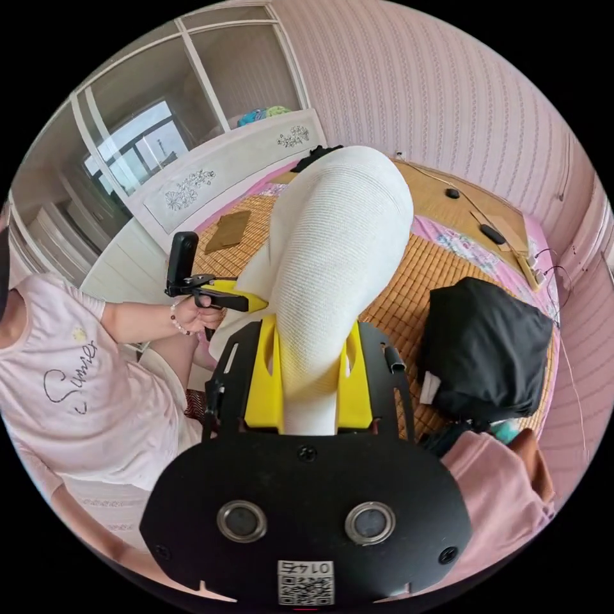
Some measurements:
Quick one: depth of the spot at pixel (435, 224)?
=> The spot at pixel (435, 224) sits about 25.4 inches away.
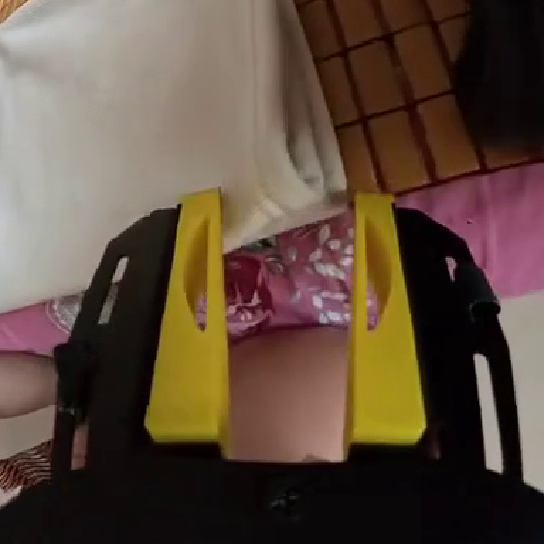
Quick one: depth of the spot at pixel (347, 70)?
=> The spot at pixel (347, 70) sits about 8.3 inches away.
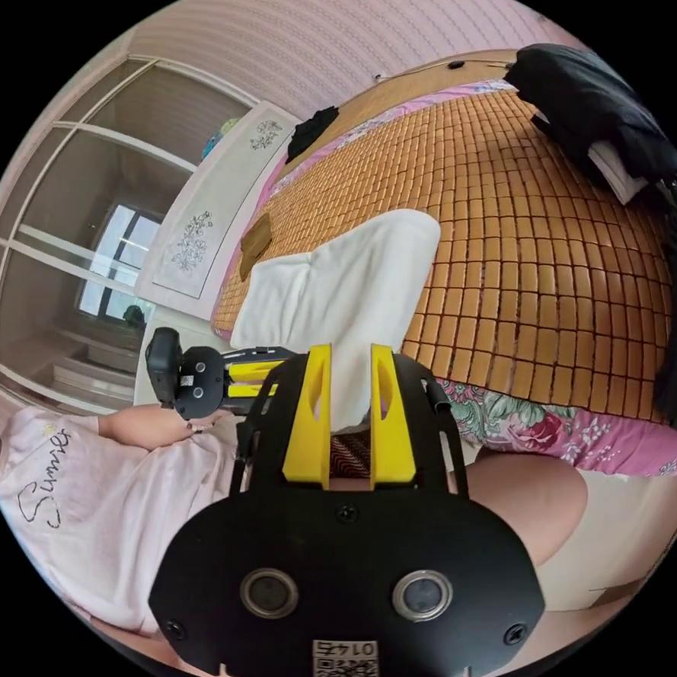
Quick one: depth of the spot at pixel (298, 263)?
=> The spot at pixel (298, 263) sits about 17.6 inches away.
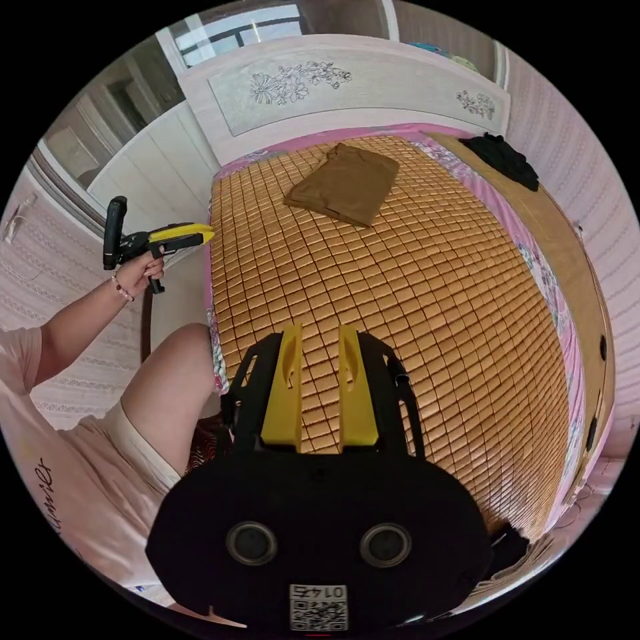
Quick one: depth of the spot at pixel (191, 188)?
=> The spot at pixel (191, 188) sits about 29.0 inches away.
